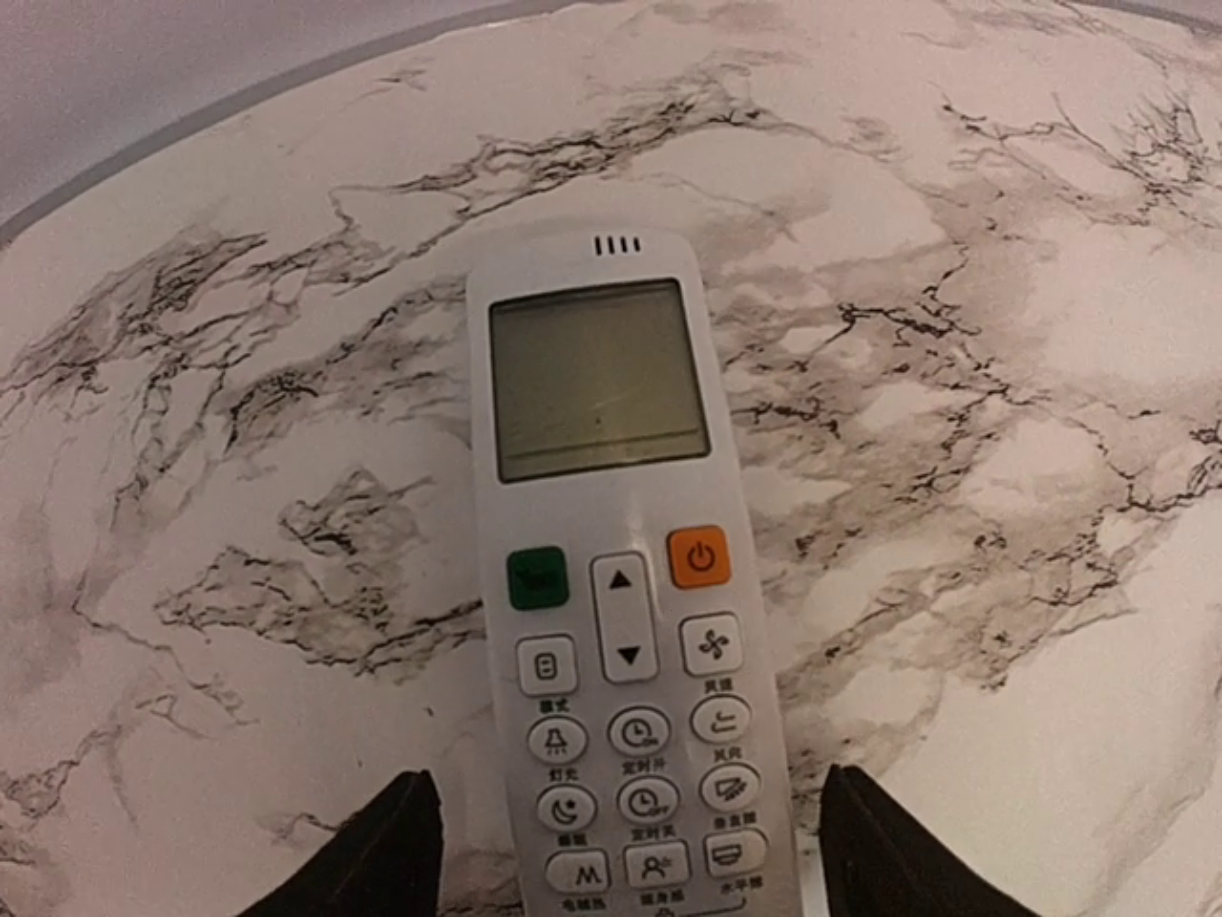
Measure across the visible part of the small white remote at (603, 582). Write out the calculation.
Actual size ≈ 4.5 cm
Endpoints: (483, 597), (754, 565)
Apparent size = √((754 − 483)² + (597 − 565)²) = 273 px
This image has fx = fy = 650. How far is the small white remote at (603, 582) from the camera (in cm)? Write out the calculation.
Distance = focal length × actual size / apparent size = 650 × 4.5 / 273 = 10.7 cm
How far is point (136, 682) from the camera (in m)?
0.118
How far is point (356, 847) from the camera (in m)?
0.068
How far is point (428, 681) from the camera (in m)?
0.119
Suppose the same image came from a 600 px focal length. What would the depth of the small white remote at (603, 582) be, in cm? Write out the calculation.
Distance = focal length × actual size / apparent size = 600 × 4.5 / 273 = 9.9 cm
